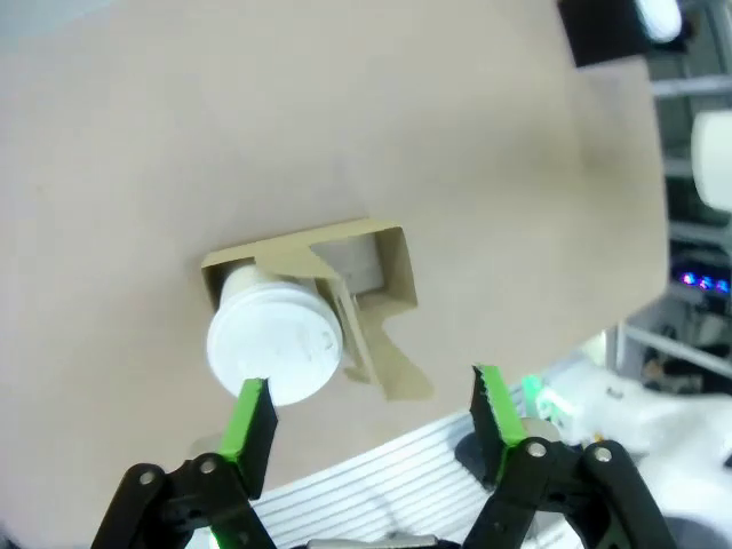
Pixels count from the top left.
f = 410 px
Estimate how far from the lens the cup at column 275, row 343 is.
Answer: 25.8 cm
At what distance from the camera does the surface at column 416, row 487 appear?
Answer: 72.9 cm
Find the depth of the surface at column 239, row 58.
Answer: 36.9 cm
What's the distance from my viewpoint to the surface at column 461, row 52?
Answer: 43.8 cm
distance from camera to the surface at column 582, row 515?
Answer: 8.5 cm
